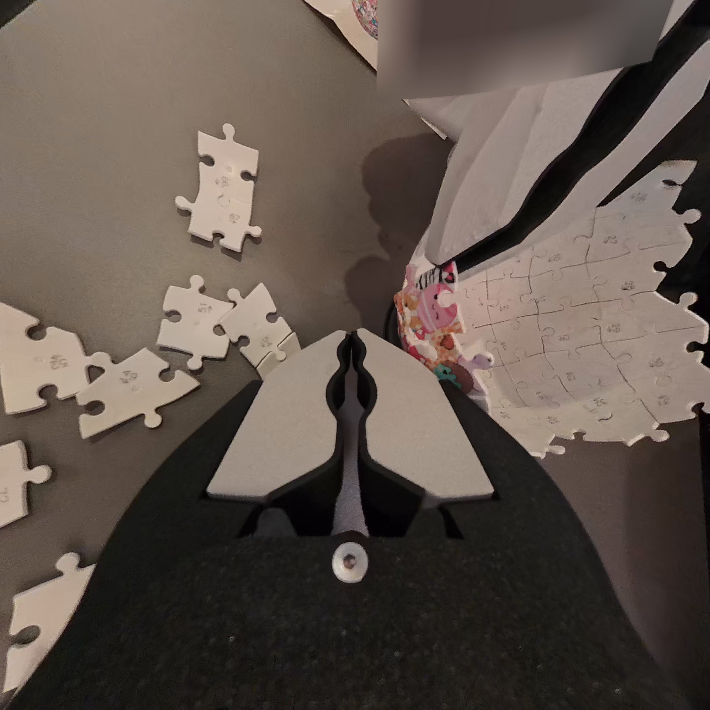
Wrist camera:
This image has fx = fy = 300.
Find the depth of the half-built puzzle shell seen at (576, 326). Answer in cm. Estimated at 16.3 centimetres.
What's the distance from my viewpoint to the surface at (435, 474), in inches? The depth is 2.6 inches.
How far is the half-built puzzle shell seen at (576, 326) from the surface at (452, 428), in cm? Roughly 13.2 centimetres.
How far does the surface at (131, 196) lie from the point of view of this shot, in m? 0.132 metres from the camera.
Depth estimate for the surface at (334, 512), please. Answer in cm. The depth is 14.2 centimetres.
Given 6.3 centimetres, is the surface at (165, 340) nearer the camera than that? no
